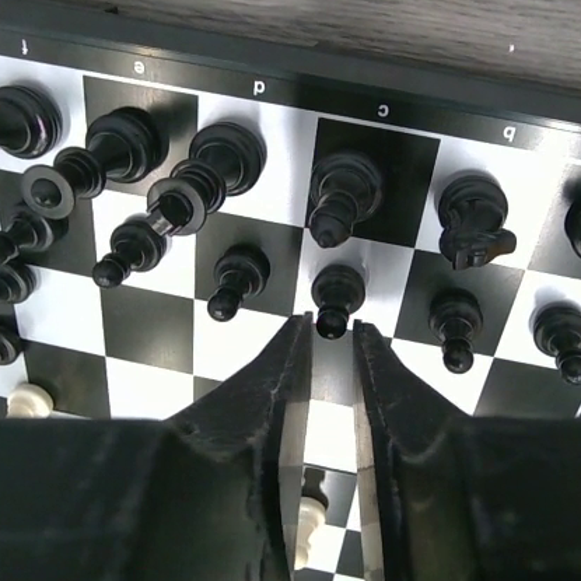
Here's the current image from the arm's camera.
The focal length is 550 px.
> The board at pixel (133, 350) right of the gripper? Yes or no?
No.
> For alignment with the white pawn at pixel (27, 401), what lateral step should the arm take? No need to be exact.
11 cm to the left.
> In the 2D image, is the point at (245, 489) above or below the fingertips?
Below.
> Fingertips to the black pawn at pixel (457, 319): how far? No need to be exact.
4 cm.
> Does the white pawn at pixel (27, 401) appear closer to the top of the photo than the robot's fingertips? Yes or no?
No.
